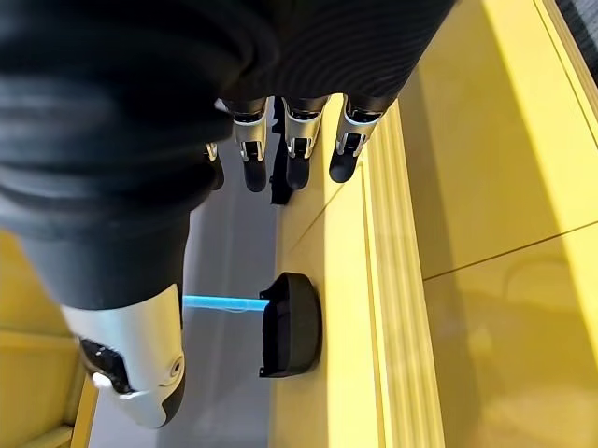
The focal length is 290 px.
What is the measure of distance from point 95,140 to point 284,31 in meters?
0.042

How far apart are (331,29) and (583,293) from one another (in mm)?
488

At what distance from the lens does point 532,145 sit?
0.441m

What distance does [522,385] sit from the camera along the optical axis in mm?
433

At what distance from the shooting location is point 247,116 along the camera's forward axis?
141 mm

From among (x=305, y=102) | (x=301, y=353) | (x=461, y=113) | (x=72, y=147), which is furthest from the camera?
(x=461, y=113)

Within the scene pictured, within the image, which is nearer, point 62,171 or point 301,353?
point 62,171

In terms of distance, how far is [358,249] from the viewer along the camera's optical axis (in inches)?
10.21

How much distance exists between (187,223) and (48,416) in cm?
63.7

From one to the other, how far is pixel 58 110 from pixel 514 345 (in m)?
0.589

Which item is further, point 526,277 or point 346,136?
point 526,277

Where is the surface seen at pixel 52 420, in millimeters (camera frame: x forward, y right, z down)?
(502, -399, 314)

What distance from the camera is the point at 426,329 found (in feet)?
0.719

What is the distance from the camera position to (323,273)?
35.1 centimetres

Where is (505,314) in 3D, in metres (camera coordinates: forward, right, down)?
(0.467, 0.350, 0.120)

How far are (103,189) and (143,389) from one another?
0.057 m

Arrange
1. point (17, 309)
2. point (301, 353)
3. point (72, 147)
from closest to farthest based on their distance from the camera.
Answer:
1. point (72, 147)
2. point (301, 353)
3. point (17, 309)

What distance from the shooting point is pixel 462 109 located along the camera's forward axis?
58.1 cm

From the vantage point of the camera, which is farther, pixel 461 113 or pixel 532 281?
pixel 461 113

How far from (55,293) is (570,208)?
0.537m

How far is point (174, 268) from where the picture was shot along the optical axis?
0.225 ft

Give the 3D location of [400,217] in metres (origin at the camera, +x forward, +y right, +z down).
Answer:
(0.247, 0.097, -0.017)

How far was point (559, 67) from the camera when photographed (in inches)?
15.93
